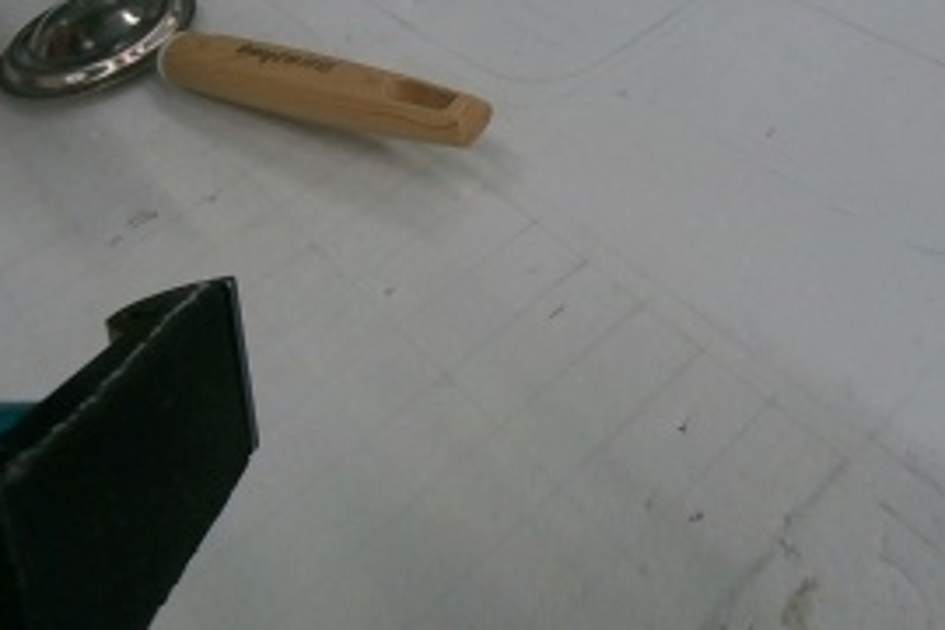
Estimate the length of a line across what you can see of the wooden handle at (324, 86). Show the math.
Physical size ≈ 1.8 cm
Edge pixels: (317, 120), (331, 58)
Size in the image = √((331 − 317)² + (120 − 58)²) = 64 px
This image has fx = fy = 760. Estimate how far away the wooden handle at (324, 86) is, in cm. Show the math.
Distance from the camera = focal length × physical size ÷ size in the image = 760 × 1.8 ÷ 64 = 21.4 cm
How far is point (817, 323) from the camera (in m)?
0.182
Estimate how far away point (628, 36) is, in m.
0.256
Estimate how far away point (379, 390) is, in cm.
18.0
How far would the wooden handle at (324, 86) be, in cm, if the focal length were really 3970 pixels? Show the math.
Distance from the camera = focal length × physical size ÷ size in the image = 3970 × 1.8 ÷ 64 = 111.7 cm
